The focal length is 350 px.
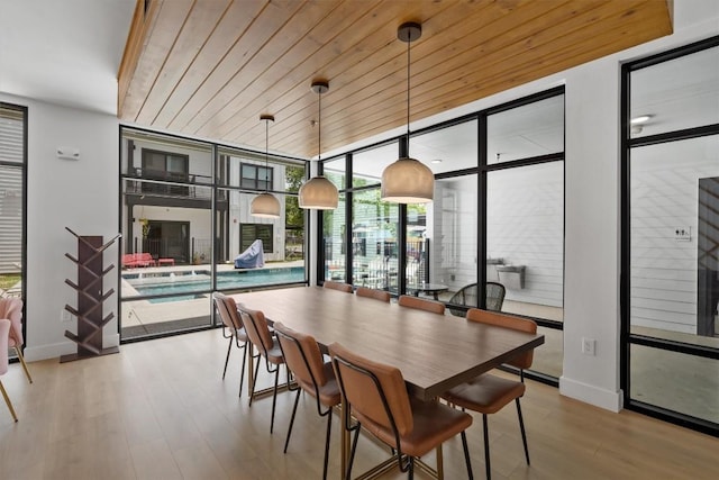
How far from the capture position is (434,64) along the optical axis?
108 inches

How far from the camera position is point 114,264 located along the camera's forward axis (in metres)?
4.31

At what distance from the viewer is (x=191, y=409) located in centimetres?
279

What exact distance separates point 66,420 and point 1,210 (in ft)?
8.82

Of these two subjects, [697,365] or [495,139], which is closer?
[697,365]

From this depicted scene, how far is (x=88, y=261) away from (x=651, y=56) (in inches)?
226

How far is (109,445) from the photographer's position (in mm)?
2311

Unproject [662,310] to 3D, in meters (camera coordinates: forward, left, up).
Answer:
(2.71, -2.38, -0.56)

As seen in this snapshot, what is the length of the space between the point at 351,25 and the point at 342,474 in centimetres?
270

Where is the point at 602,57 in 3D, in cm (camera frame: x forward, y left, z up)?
(272, -192, 143)

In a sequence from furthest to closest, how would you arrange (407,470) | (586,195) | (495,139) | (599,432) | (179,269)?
(179,269)
(495,139)
(586,195)
(599,432)
(407,470)

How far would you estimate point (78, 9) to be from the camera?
7.97ft

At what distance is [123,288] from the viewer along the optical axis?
4.49m

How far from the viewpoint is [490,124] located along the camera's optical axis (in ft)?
12.2

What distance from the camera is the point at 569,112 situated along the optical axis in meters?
3.01

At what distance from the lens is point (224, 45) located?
2469 millimetres

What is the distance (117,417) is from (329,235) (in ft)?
13.1

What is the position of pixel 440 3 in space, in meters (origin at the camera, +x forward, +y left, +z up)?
(2.02, -0.48, 1.38)

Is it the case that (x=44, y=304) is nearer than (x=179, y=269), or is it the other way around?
(x=44, y=304)

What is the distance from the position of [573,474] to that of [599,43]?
285 centimetres

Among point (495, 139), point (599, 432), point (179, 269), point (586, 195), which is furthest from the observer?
point (179, 269)

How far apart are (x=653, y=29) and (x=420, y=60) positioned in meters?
1.52

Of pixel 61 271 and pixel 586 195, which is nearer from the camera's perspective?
pixel 586 195
